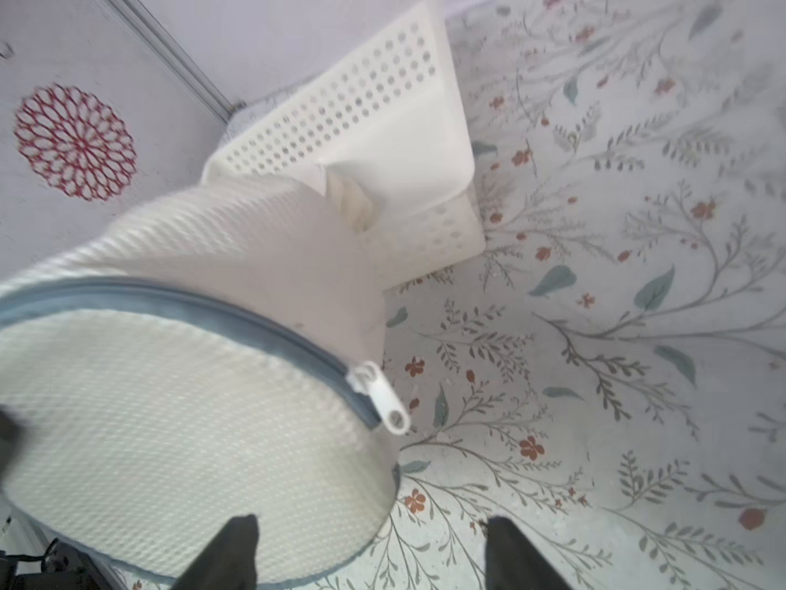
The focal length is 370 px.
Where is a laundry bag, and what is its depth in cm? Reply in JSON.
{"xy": [178, 354], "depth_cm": 11.5}
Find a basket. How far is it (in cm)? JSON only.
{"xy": [374, 119], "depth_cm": 47.0}
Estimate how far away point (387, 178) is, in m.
0.425
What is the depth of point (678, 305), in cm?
23.1
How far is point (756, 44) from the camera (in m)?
0.266
